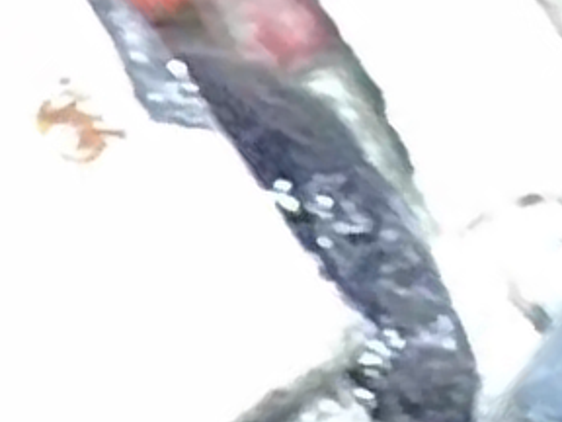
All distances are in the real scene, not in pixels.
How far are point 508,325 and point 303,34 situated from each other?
8.78 inches

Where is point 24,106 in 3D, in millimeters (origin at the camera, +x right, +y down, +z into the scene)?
(-128, -52, 674)

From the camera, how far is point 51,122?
0.676 metres

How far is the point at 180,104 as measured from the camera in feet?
2.331

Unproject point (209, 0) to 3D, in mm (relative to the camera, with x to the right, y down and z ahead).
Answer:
(-45, -133, 868)

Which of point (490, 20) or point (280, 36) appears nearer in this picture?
point (280, 36)

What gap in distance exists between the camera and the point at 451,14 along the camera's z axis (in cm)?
95.8

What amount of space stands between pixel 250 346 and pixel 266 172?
0.402 ft

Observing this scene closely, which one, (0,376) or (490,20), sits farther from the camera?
(490,20)

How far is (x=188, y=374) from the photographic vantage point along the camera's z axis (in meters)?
0.653

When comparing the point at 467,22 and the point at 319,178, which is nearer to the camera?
the point at 319,178

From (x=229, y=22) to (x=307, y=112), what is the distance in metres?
0.091

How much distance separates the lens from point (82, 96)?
0.683 meters

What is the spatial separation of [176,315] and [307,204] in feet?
0.407

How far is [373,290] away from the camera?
2.402 ft

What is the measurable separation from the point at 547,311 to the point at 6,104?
1.257 ft

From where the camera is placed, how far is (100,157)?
0.678m

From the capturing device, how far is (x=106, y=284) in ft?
2.161

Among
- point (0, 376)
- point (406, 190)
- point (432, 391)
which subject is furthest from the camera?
point (406, 190)

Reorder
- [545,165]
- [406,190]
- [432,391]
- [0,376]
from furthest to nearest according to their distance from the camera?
[545,165]
[406,190]
[432,391]
[0,376]

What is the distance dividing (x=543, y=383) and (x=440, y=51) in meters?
0.238

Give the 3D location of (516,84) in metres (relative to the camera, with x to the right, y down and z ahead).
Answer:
(0.161, -0.086, 0.951)

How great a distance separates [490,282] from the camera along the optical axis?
0.841 meters
